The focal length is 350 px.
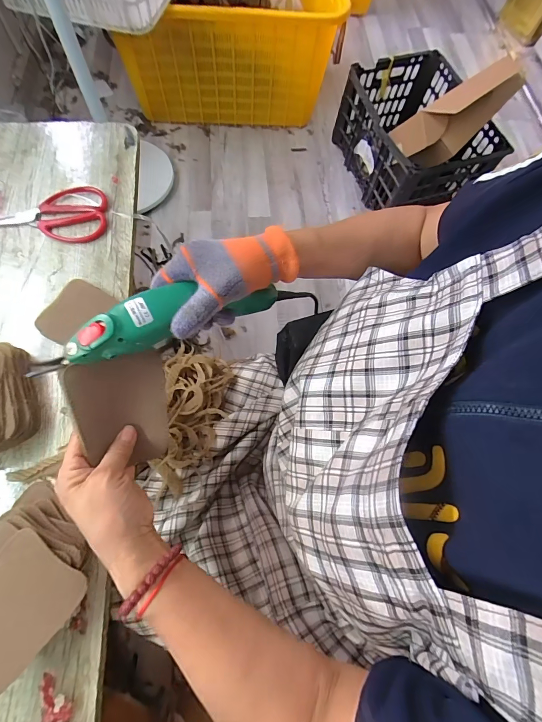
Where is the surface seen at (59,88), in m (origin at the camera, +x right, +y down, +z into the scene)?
(-0.853, -1.101, 1.320)

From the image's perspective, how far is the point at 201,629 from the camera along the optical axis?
27.7 centimetres

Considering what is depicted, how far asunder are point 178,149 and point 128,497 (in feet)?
4.603

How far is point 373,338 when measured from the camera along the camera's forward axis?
0.272m

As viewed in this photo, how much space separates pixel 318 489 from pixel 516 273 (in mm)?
187

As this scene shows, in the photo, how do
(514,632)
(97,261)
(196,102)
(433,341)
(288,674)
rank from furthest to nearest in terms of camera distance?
1. (196,102)
2. (97,261)
3. (288,674)
4. (433,341)
5. (514,632)

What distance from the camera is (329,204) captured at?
1.278 m

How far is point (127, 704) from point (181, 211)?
1.317 m

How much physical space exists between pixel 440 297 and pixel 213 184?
1.194 m

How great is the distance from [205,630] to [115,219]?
529 mm

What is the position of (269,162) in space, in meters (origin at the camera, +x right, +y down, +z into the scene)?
(-0.004, -0.766, 1.302)

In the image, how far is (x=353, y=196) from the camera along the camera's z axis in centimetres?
128.2

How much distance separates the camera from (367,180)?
1.193 m

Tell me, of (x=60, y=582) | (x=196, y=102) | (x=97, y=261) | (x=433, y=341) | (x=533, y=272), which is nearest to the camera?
(x=533, y=272)

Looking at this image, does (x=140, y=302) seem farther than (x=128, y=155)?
No

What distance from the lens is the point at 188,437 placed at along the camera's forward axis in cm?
44.3

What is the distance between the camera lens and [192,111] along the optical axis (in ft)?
4.247

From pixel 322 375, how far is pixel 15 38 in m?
1.910

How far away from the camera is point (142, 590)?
0.910ft

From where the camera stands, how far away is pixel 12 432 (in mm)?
386

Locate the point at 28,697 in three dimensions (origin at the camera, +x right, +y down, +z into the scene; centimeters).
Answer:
(-23.0, 31.7, 34.6)

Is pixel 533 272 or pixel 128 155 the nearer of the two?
pixel 533 272

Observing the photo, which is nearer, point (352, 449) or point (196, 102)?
point (352, 449)
